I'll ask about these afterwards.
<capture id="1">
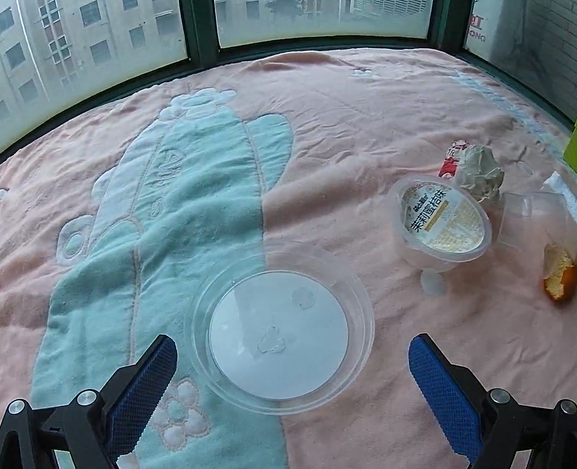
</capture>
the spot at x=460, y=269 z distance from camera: 16.7 cm
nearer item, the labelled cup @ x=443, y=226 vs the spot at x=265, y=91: the labelled cup @ x=443, y=226
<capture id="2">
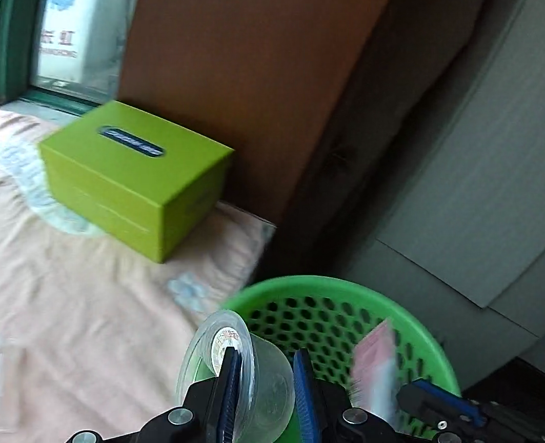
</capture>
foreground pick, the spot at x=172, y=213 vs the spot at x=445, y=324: the spot at x=172, y=213
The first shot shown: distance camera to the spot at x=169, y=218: 19.3 cm
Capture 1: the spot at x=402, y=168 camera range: 23.0 cm
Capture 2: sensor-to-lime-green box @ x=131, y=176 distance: 29.3 cm
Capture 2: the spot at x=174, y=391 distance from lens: 22.7 cm
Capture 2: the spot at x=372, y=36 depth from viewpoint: 30.0 cm
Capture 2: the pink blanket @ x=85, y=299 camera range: 26.4 cm
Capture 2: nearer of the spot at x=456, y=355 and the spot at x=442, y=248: the spot at x=442, y=248
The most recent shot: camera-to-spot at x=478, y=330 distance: 72.0 cm
